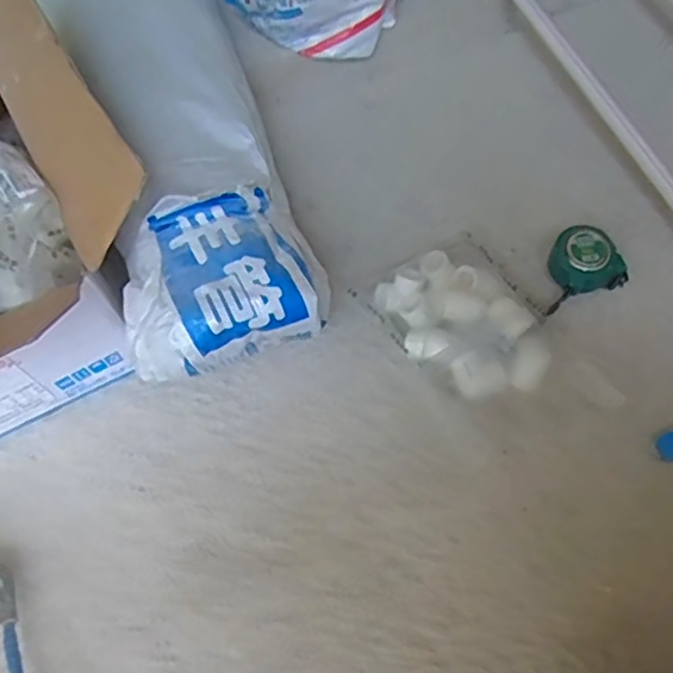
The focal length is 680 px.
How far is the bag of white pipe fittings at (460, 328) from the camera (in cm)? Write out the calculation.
Endpoints: (415, 259), (530, 391)
Actual span ≈ 16.7 cm
Span in pixels = √((530 − 415)² + (391 − 259)²) = 175 px
Distance from the camera = focal length × actual span ÷ span in pixels = 680 × 16.7 ÷ 175 = 64.9 cm
